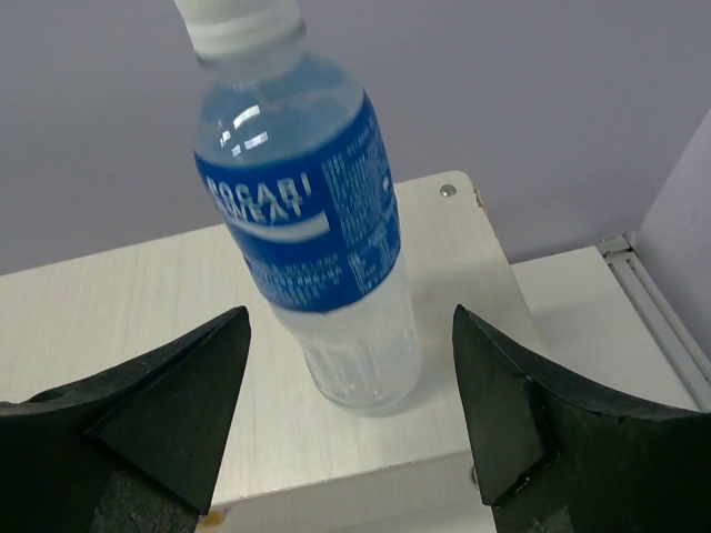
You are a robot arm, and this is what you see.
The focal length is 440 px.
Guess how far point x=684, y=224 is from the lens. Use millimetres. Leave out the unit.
590
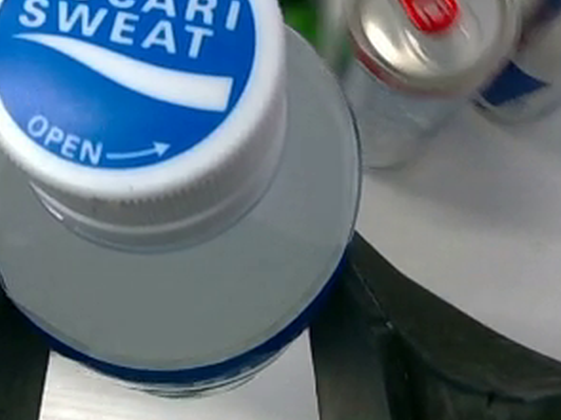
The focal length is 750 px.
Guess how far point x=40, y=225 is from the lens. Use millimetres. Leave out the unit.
101
